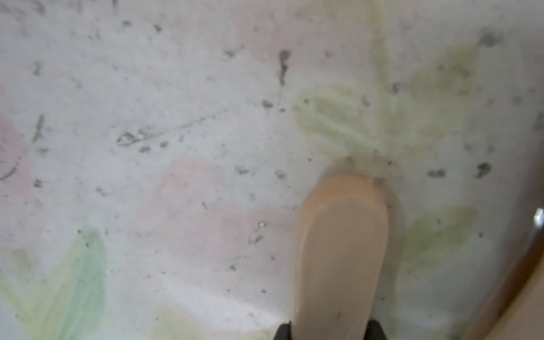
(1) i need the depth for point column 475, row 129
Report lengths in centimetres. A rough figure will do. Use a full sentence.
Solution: Point column 475, row 129 sits 6 centimetres from the camera.
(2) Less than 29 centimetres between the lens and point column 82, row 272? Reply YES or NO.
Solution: YES.
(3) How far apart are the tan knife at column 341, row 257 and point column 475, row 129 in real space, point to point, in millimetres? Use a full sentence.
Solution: The distance of the tan knife at column 341, row 257 from point column 475, row 129 is about 41 millimetres.
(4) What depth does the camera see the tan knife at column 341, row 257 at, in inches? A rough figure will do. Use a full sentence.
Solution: In this image, the depth of the tan knife at column 341, row 257 is roughly 3 inches.
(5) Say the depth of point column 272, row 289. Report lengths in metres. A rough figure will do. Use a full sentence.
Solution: Point column 272, row 289 sits 0.10 metres from the camera.
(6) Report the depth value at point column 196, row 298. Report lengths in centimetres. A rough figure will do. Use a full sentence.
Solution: Measured from the camera, point column 196, row 298 is 12 centimetres away.
